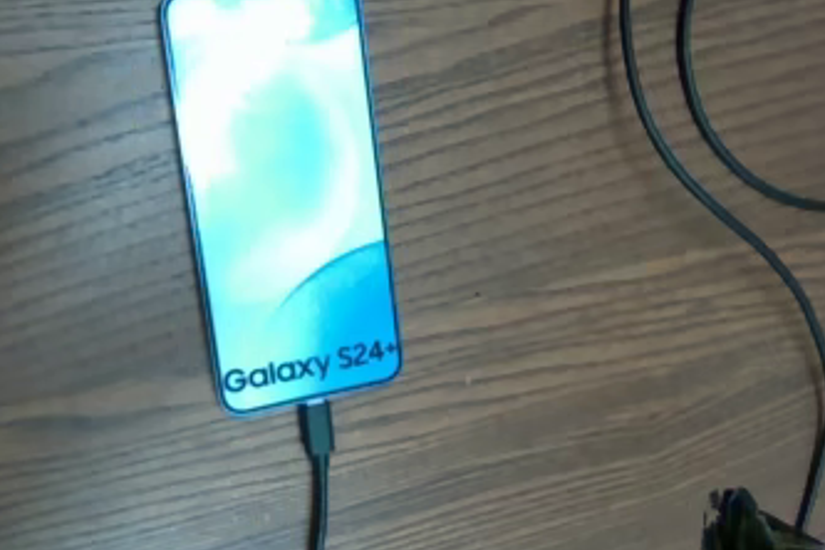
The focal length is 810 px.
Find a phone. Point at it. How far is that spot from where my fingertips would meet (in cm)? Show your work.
Where the fingertips would meet: at (323, 544), depth: about 9.5 cm
Phone: at (266, 50), depth: about 29.7 cm
Ahead = object depth - fingertip depth = 29.7 - 9.5 = 20.2 cm
Right of the fingertips: about -2.3 cm
Down from the fingertips: about -11.1 cm
Total distance = sqrt(ahead^2 + right^2 + down^2) = sqrt(20.2^2 + (-2.3)^2 + (-11.1)^2) = 23.2 cm
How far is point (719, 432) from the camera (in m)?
0.395
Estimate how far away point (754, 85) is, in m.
0.382
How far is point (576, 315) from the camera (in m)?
0.361
